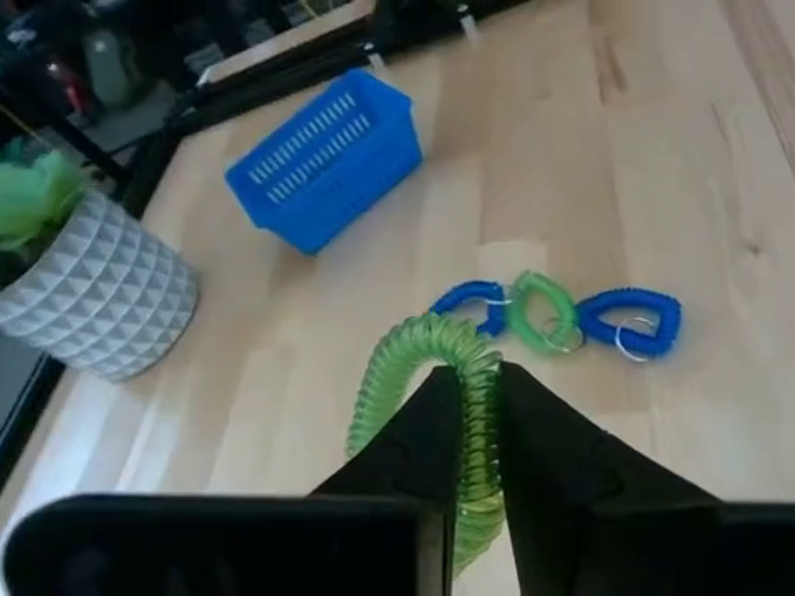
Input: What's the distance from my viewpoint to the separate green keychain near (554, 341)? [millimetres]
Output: 301 mm.
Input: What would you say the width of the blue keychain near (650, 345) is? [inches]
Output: 2.0 in.
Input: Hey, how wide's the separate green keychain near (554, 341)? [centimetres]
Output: 3.7 cm.
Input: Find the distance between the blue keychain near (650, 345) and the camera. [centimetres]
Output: 27.5 cm.
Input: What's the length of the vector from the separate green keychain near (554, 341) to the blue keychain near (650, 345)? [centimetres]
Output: 5.0 cm.
